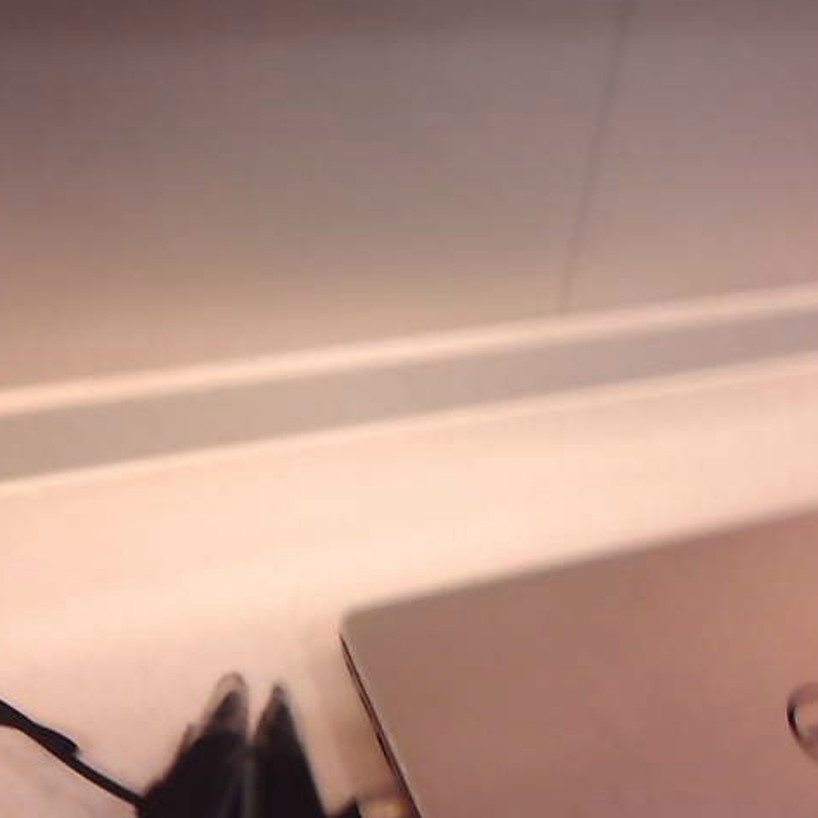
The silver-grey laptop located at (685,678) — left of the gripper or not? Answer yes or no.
No

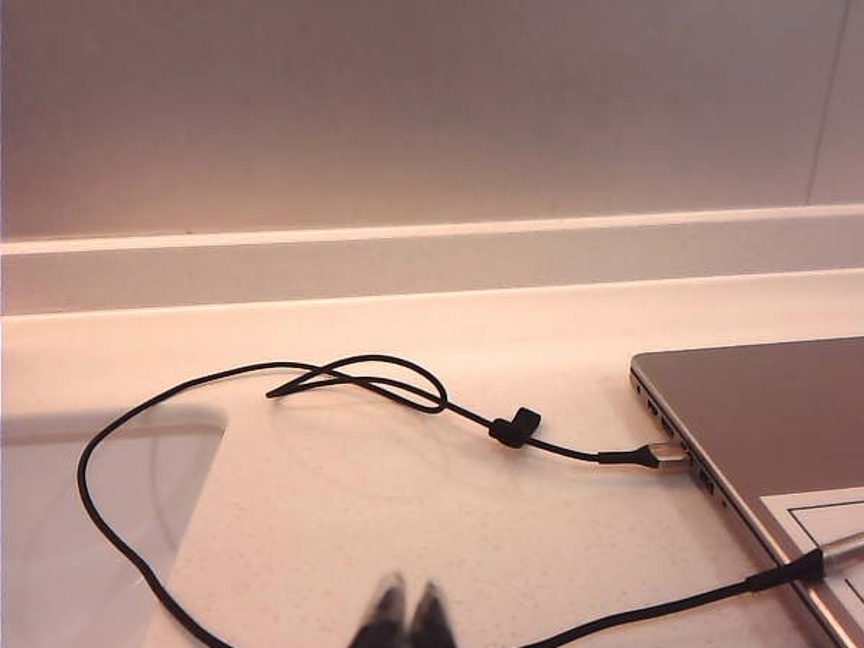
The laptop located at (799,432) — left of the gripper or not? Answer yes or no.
No

